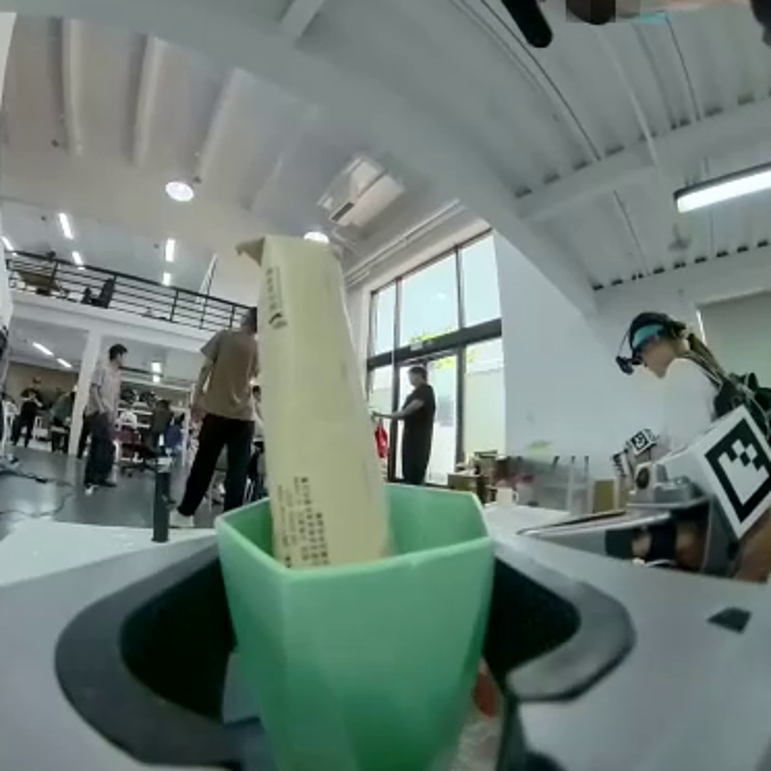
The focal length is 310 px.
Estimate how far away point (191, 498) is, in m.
2.12
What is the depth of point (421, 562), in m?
0.07
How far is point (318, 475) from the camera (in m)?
0.10
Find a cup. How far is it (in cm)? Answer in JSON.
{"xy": [357, 653], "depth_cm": 7.0}
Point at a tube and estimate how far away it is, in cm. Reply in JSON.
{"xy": [320, 405], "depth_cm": 10.3}
